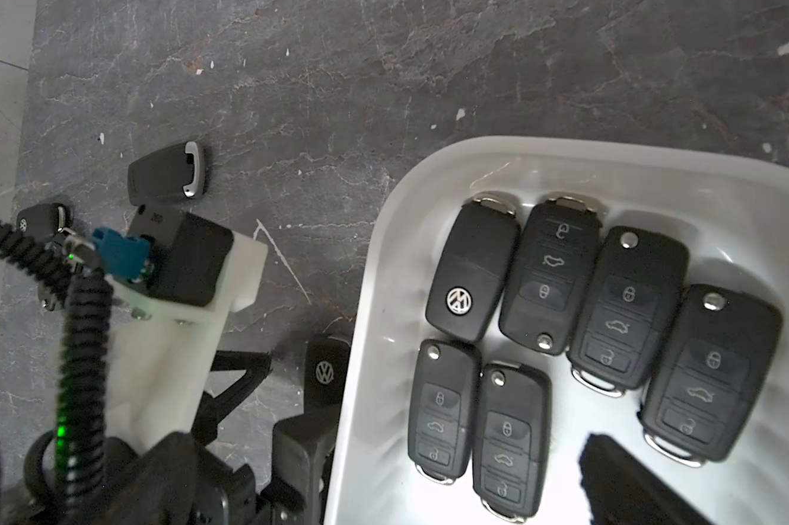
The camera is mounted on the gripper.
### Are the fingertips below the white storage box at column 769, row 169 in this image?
Yes.

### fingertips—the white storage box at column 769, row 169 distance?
128 millimeters in a straight line.

